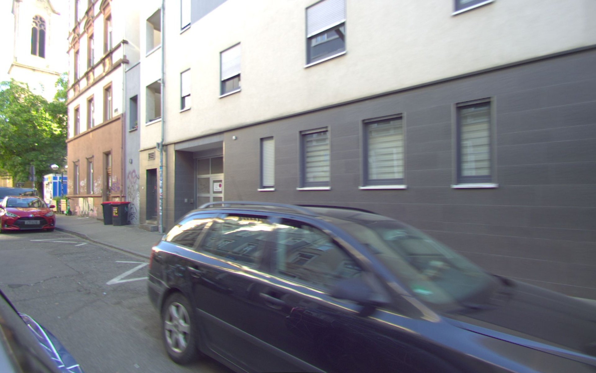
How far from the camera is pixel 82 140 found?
64.1 feet

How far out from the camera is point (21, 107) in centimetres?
3056

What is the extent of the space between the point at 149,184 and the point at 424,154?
11576 mm

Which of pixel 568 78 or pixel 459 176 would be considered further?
pixel 459 176

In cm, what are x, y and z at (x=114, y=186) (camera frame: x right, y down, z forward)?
(-906, 7, 1566)

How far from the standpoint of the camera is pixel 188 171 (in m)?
11.9

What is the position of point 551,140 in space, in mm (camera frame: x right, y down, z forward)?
(3618, -606, 4342)

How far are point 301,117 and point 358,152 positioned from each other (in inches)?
71.7

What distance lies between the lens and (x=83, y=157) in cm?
1936

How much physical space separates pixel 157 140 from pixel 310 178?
782cm

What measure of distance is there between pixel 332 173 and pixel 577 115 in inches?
158

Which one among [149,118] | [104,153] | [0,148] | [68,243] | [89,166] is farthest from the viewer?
[0,148]

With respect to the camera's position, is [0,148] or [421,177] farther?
[0,148]

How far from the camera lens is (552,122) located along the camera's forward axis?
14.3ft

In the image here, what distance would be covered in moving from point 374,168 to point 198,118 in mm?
6652

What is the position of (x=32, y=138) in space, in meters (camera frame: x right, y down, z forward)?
(-24.06, -4.21, 28.55)

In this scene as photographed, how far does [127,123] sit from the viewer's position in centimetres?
1478

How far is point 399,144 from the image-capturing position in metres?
6.19

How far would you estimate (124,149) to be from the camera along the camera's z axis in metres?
14.9

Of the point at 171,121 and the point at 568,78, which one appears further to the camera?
the point at 171,121

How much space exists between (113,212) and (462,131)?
1420 centimetres

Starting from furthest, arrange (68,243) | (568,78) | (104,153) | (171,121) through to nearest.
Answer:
(104,153) > (171,121) > (68,243) > (568,78)

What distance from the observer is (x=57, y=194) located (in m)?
26.7
